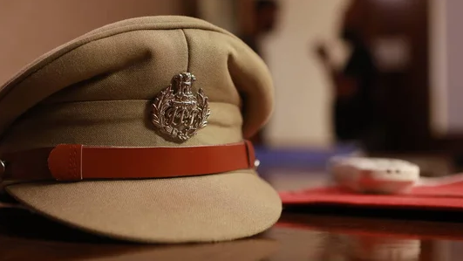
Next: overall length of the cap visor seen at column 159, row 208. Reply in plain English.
The estimated length of the cap visor seen at column 159, row 208 is 184 mm.
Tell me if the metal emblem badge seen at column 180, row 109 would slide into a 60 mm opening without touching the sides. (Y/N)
Y
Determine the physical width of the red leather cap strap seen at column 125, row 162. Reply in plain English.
The breadth of the red leather cap strap seen at column 125, row 162 is about 21 mm.
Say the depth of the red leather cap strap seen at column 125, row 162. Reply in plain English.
The camera's distance to the red leather cap strap seen at column 125, row 162 comes out to 672 mm.
